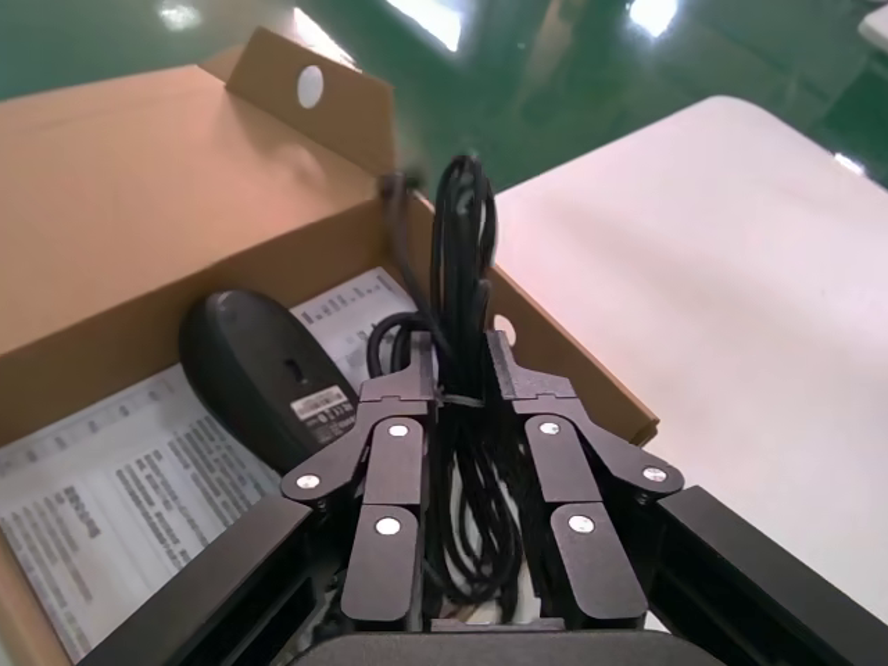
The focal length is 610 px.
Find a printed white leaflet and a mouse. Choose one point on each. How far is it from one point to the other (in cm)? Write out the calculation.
Printed white leaflet: pixel (106, 501), depth ≈ 24.6 cm
Mouse: pixel (253, 368), depth ≈ 24.8 cm
Gap in the image plane ≈ 8.1 cm
Depth gap = 24.8 - 24.6 = 0.2 cm
Total distance = sqrt(gap in the image plane^2 + depth gap^2) = sqrt(8.1^2 + 0.2^2) = 8.1 cm
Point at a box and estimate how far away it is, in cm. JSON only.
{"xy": [65, 208], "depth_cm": 27.5}
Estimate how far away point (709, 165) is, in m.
0.497
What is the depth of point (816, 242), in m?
0.469
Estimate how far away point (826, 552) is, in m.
0.306
